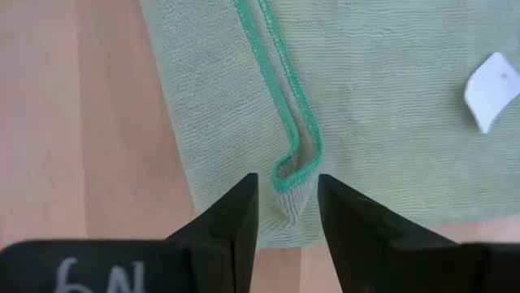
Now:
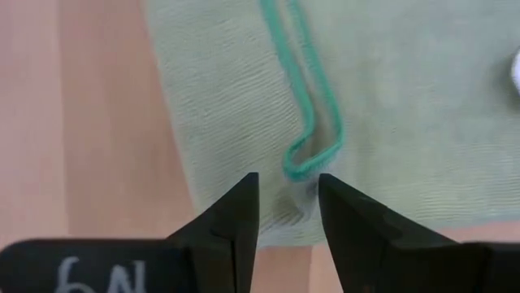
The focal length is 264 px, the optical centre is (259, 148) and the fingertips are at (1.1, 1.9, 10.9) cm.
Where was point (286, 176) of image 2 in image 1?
[274, 188]
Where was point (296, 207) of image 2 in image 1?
[284, 214]
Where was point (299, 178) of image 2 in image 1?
[284, 190]
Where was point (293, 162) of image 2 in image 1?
[280, 177]
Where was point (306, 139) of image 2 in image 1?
[292, 156]
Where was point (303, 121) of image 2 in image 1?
[289, 141]
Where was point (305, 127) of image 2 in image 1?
[290, 146]
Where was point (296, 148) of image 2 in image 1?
[283, 164]
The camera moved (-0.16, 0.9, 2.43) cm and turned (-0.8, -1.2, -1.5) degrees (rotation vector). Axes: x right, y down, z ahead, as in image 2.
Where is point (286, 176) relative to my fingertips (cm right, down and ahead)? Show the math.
Match in image 1: (274, 188)
Lens distortion: small
With the camera's turn undone = (274, 188) rotated by (0.8, 1.2, 1.5) degrees = (279, 185)
Parallax in y = 185 - 176 = 9 px, too small to triangulate
Depth by eye ~ 14.0 cm
Right of the camera = (x - centre x) * depth / focal length = (286 - 259) * 14.0 / 264 = 1.4 cm
Down from the camera = (y - centre y) * depth / focal length = (176 - 148) * 14.0 / 264 = 1.5 cm
From the fingertips = (right, down, depth) - fingertips = (1.4, 1.5, 14.0) - (1.1, 1.9, 10.9) = (0.3, -0.4, 3.1) cm
Between the fingers? no
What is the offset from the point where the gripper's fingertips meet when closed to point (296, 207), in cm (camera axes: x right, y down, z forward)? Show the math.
Match in image 1: (284, 214)
Lens distortion: small
With the camera's turn undone = (284, 214) rotated by (0.8, 1.2, 1.5) degrees = (288, 211)
Parallax in x = 288 - 296 = -8 px, too small to triangulate
Depth by eye ~ 14.2 cm
Right of the camera = (x - centre x) * depth / focal length = (296 - 259) * 14.2 / 264 = 2.0 cm
Down from the camera = (y - centre y) * depth / focal length = (207 - 148) * 14.2 / 264 = 3.2 cm
From the fingertips = (right, down, depth) - fingertips = (2.0, 3.2, 14.2) - (1.1, 1.9, 10.9) = (0.9, 1.3, 3.3) cm
Between the fingers? no
